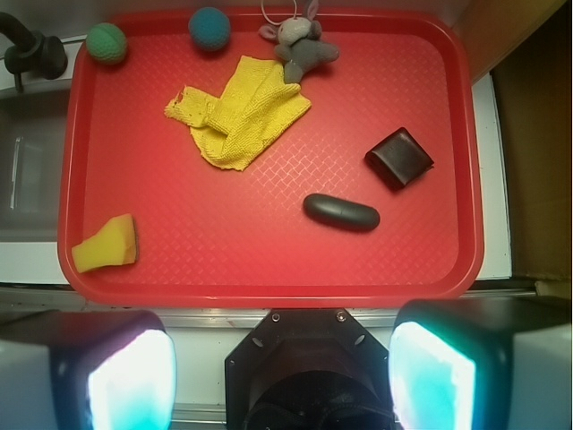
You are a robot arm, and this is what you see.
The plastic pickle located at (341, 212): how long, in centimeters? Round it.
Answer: 8 centimeters
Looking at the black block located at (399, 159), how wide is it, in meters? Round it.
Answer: 0.05 meters
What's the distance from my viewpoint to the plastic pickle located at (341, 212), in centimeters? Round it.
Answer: 28 centimeters
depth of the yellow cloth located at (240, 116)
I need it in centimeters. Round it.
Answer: 29 centimeters
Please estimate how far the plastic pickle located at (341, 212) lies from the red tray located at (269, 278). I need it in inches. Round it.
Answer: 4 inches
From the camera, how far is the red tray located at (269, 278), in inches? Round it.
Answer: 12 inches
